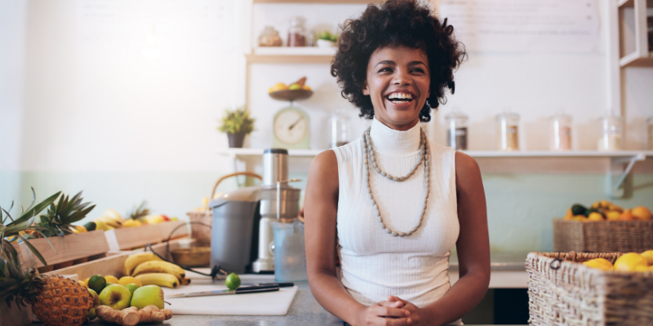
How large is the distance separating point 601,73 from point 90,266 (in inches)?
93.4

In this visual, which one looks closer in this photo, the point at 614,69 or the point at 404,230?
the point at 404,230

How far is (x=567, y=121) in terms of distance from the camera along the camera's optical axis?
1.97 metres

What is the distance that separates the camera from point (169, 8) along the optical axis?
7.18 ft

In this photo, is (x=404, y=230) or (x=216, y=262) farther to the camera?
(x=216, y=262)

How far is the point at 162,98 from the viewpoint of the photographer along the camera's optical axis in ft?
7.12

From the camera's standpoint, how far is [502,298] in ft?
6.16

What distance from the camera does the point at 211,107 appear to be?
216 centimetres

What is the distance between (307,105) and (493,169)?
1.00m

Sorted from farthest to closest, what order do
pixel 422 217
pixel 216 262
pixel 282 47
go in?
pixel 282 47 > pixel 216 262 > pixel 422 217

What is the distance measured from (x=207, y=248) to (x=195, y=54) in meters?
1.13

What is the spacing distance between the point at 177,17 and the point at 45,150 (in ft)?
3.20

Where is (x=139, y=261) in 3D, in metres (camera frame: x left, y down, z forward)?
(0.56, 0.30, 1.24)

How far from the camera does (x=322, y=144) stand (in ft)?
6.88

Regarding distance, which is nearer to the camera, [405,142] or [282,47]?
[405,142]

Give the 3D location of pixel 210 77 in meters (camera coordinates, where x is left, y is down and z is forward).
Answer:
(0.61, -0.45, 2.17)

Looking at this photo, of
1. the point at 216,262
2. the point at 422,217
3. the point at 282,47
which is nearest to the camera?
the point at 422,217

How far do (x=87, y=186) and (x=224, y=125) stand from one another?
2.73 feet

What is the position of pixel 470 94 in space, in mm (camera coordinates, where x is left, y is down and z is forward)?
(-739, -354, 2119)

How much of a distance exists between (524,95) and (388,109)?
5.01 feet

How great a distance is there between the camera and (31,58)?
2158 mm

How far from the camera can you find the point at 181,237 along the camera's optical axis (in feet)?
6.16

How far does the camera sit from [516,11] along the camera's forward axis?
2.12 meters
